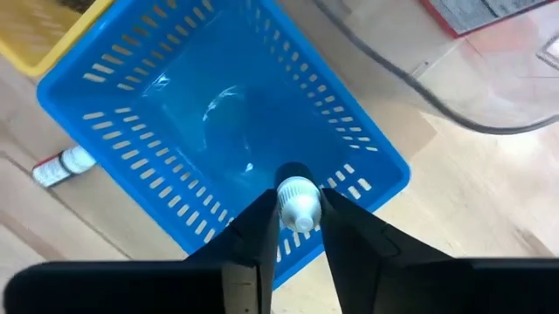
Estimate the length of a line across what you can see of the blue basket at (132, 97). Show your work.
Actual span ≈ 11.3 cm
Edge pixels: (144, 209), (310, 45)
Apparent span = sqrt((310 - 144)^2 + (209 - 45)^2) = 233 px
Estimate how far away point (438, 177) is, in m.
0.195
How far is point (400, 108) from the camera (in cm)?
18.7
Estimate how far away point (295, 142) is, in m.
0.189
